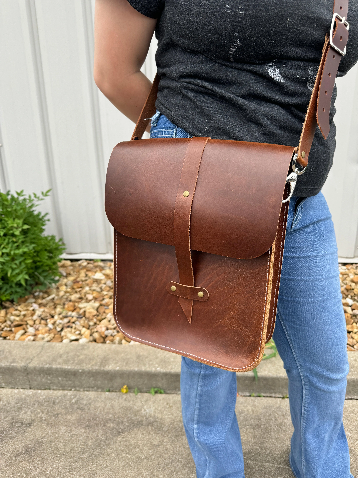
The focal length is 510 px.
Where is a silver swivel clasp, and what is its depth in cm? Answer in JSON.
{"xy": [293, 178], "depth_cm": 63.8}
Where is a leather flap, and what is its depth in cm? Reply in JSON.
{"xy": [215, 200], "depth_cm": 66.1}
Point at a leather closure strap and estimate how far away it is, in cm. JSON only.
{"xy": [185, 217], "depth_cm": 67.3}
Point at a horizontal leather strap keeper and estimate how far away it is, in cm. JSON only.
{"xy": [187, 291], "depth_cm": 70.3}
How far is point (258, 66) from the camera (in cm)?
66.4
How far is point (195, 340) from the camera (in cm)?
71.2
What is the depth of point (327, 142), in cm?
71.4
